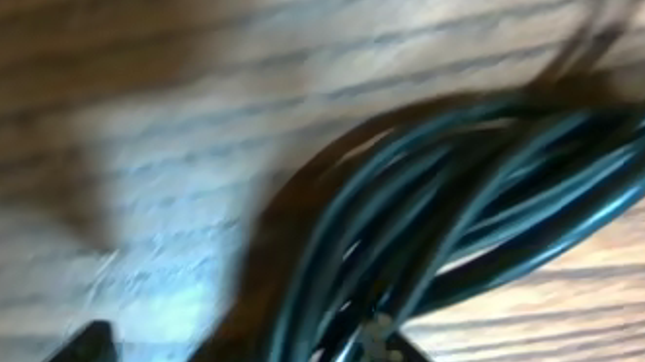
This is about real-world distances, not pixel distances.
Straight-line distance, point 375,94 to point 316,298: 35 mm.
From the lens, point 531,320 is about 136 mm away.
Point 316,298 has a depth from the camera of 108 mm.
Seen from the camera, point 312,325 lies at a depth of 108 mm.
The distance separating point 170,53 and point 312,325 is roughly 51 mm.
